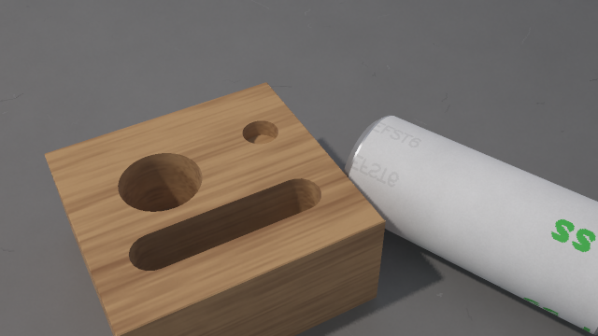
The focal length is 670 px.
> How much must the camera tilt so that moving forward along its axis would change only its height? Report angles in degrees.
around 46°
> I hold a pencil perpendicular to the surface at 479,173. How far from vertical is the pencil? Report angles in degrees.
around 5°
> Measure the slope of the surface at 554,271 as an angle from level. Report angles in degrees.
around 63°
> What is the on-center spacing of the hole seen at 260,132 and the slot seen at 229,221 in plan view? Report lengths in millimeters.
around 58 mm
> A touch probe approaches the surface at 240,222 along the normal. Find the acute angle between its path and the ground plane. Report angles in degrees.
around 0°
